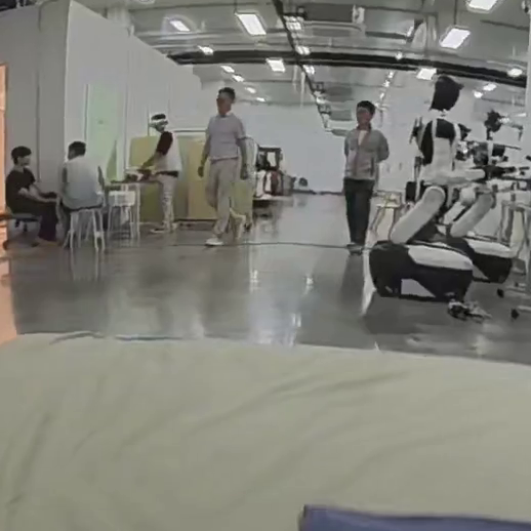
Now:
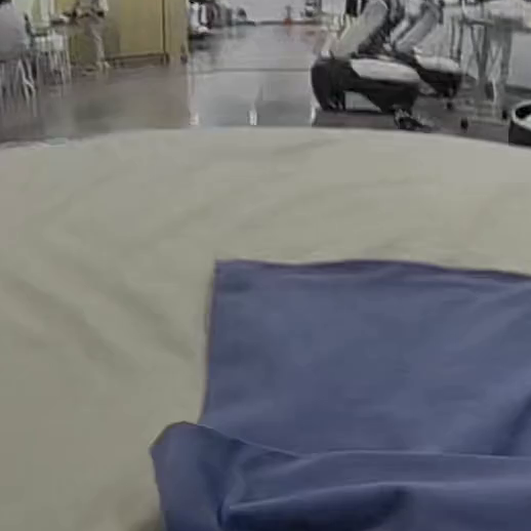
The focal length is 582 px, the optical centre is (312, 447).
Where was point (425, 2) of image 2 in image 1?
[480, 188]
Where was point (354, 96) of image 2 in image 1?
[410, 283]
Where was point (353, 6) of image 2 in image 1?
[412, 191]
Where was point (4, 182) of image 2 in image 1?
[76, 386]
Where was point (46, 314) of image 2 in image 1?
out of view
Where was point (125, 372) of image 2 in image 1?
out of view
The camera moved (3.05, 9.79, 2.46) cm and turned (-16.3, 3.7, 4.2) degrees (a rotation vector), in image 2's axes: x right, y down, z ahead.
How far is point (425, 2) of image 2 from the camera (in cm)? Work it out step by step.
Match in image 1: (480, 188)
Lens distortion: too large to triangulate
Depth ≈ 394.1 cm
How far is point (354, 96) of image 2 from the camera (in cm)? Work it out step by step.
Match in image 1: (410, 283)
Lens distortion: too large to triangulate
Depth ≈ 340.4 cm
